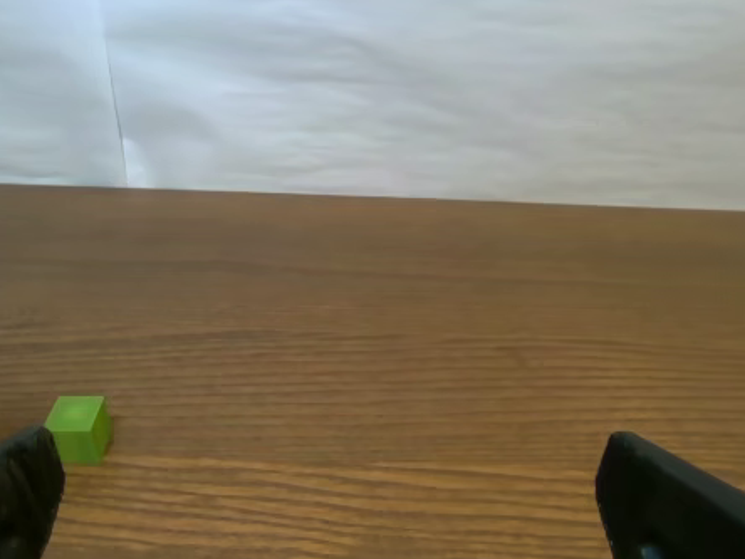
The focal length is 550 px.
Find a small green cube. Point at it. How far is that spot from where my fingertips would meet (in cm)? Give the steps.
Where the fingertips would meet: pixel (328, 460), depth: about 9.9 cm
Small green cube: pixel (78, 422), depth: about 30.1 cm
Ahead = object depth - fingertip depth = 30.1 - 9.9 = 20.2 cm
Right of the fingertips: about -13.7 cm
Down from the fingertips: about 4.1 cm
Straight-line distance = sqrt(ahead^2 + right^2 + down^2) = sqrt(20.2^2 + (-13.7)^2 + 4.1^2) = 24.7 cm
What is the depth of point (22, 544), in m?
0.088
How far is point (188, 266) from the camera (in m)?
0.490
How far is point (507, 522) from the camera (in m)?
0.281
